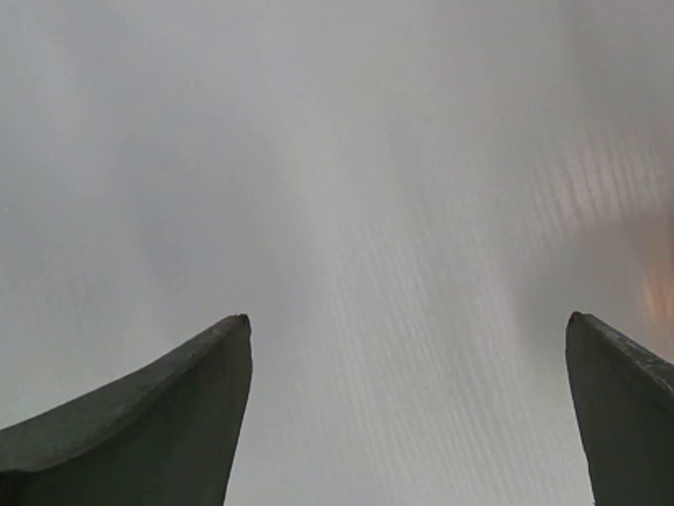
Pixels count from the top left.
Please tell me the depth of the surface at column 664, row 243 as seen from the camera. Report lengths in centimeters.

Roughly 26.6 cm.

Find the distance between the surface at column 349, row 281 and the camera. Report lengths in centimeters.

26.8 cm, roughly.

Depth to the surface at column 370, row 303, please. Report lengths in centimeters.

Estimated at 26.9 cm.

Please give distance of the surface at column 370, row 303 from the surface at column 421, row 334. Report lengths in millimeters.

Roughly 26 mm in a straight line.

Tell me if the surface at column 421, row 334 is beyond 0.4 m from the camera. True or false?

false

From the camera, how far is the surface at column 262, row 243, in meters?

About 0.268 m.

